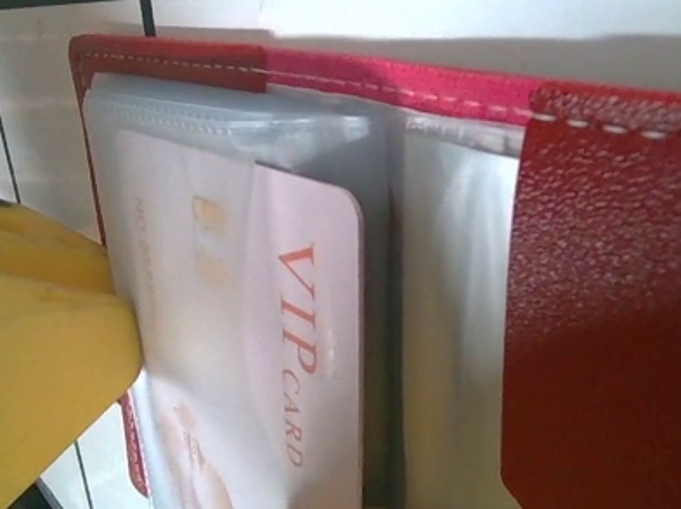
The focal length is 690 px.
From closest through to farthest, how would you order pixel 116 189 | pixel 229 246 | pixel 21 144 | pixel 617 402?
1. pixel 617 402
2. pixel 229 246
3. pixel 116 189
4. pixel 21 144

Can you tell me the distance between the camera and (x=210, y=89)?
0.096 meters

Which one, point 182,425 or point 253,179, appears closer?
point 253,179

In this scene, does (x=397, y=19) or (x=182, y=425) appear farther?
(x=182, y=425)

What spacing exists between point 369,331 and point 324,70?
0.102 ft

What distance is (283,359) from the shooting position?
8.1 cm

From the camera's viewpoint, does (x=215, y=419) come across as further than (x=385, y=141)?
Yes

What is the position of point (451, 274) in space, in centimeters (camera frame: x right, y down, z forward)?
(1.1, 0.2, 7.2)

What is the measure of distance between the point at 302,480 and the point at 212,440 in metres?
0.024

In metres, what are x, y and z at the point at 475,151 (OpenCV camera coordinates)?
(0.013, -0.010, 0.066)

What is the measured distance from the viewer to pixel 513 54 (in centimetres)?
6.4

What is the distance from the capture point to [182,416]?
4.39 inches

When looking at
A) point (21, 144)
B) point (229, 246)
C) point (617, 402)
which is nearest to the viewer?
point (617, 402)

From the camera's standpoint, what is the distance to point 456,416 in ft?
0.249

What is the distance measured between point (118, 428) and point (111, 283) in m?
0.075

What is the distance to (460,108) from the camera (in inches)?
2.60

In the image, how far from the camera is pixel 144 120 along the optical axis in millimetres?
95

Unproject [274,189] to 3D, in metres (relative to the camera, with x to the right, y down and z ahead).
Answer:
(-0.007, -0.007, 0.074)

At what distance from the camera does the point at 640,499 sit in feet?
0.195

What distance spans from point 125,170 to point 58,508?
24.7cm

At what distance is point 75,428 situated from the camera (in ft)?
0.359

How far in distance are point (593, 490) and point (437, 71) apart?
4.3 centimetres

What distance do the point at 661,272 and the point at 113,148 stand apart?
0.082 meters
